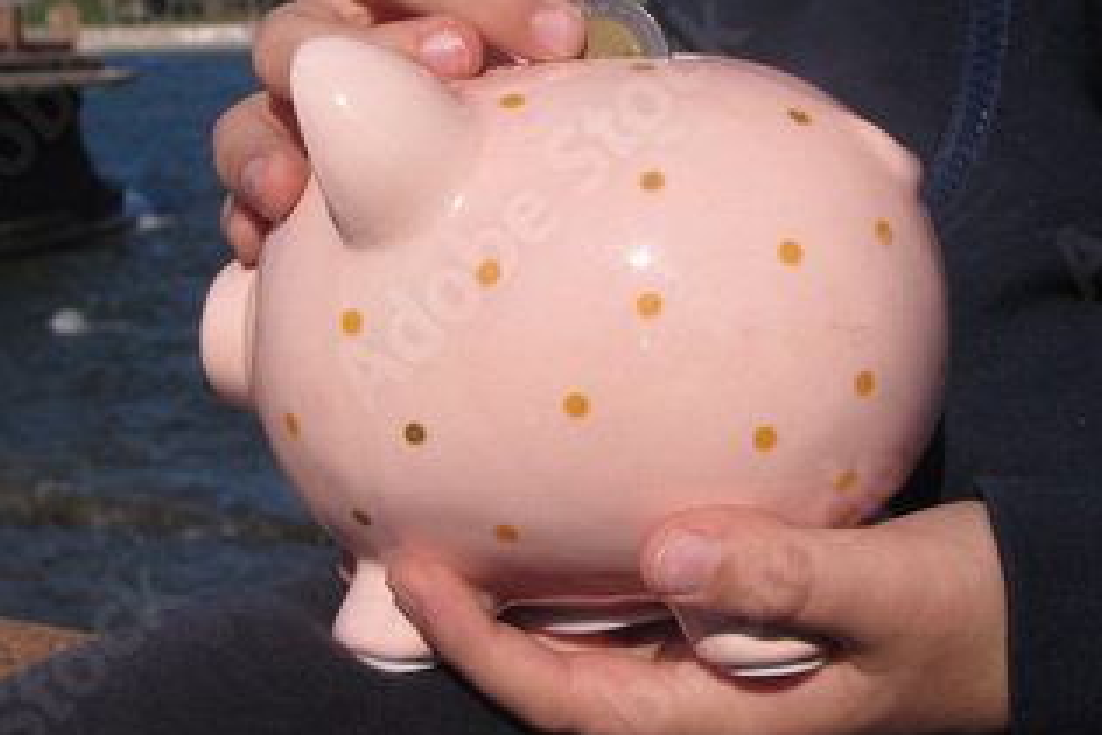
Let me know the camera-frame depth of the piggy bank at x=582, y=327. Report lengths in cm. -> 59.7 cm
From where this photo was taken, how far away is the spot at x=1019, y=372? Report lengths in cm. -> 68.7 cm
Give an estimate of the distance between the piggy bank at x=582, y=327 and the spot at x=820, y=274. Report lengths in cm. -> 5.5 cm
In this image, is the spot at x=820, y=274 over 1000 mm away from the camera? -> no
